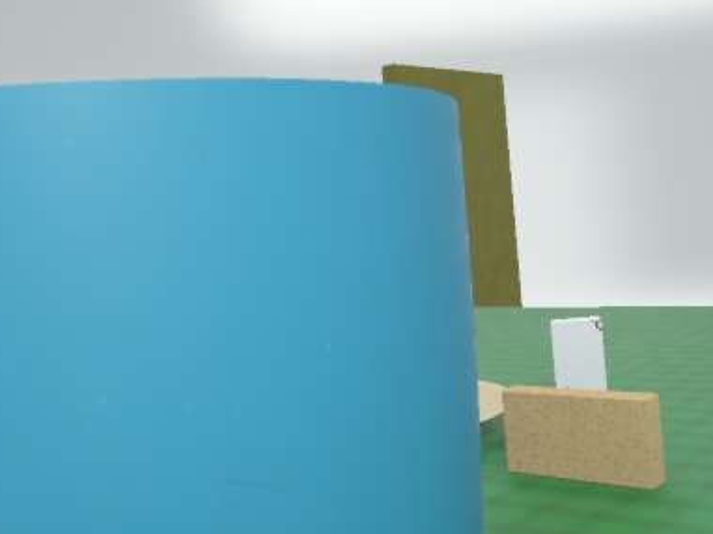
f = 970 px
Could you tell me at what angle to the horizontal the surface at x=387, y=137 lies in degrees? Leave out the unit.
90
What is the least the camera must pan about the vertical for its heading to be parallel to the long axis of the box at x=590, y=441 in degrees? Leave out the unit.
45
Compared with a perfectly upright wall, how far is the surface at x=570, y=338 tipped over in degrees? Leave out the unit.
0
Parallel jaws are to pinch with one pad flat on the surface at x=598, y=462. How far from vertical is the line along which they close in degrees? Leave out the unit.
90
